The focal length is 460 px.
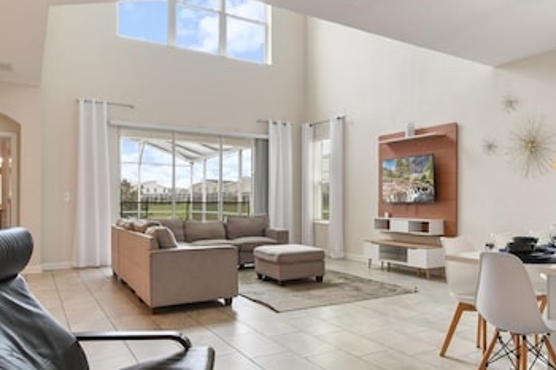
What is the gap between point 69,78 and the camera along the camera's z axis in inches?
321

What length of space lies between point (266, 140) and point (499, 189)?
16.9 feet

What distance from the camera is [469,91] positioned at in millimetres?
5920

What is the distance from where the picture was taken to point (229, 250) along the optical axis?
16.3ft

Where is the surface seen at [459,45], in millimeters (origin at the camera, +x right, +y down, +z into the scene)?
(1971, -1521, 4713)

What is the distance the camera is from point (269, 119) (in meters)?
9.44

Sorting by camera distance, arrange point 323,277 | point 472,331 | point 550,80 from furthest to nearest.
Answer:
1. point 323,277
2. point 550,80
3. point 472,331

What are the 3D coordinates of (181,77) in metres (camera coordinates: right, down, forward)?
(-1.64, -1.95, 8.86)

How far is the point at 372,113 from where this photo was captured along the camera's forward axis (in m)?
7.86

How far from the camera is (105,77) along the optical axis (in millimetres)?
8374

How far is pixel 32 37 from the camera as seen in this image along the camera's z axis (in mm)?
5382

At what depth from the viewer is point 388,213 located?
7415 mm

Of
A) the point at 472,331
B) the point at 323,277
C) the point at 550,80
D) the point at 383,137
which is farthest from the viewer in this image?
the point at 383,137

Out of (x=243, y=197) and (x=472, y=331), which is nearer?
(x=472, y=331)

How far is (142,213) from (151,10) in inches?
142

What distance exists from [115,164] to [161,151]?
0.80 meters

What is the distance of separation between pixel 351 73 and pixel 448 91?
2.48m

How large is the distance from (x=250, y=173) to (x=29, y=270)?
3.92 metres

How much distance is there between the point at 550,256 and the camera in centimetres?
246

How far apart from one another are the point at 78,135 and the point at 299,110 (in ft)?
13.1

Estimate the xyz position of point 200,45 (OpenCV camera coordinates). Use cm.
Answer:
(-136, -263, 917)

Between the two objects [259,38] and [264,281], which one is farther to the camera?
[259,38]

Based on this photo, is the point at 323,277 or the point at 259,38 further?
the point at 259,38
